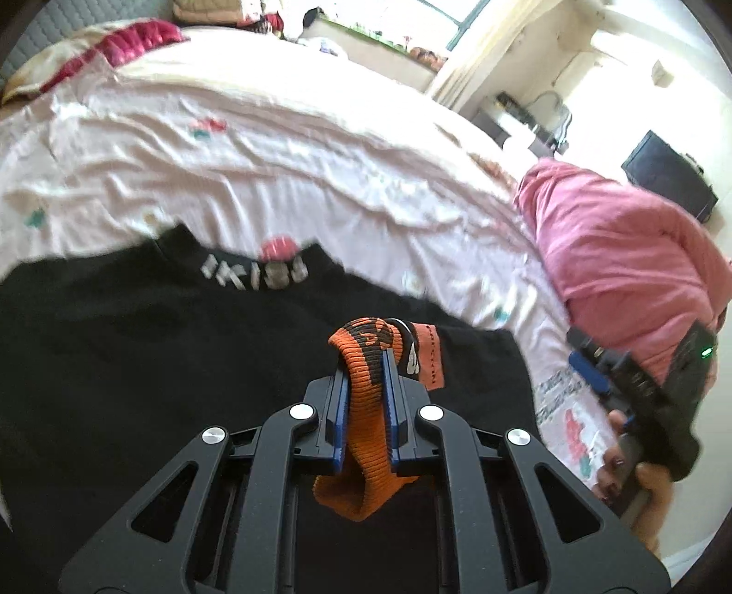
1. Is point column 383, row 48 more remote from the camera than point column 433, row 146? Return a boolean.
true
2. Is point column 370, row 262 further back in the scene than point column 567, row 285? Return a boolean.
false
3. In terms of distance to the camera, which is greater: point column 371, row 472 or point column 478, row 98?
point column 478, row 98
4. I want to know how far point column 198, row 103 is from the camera.
33.2 cm
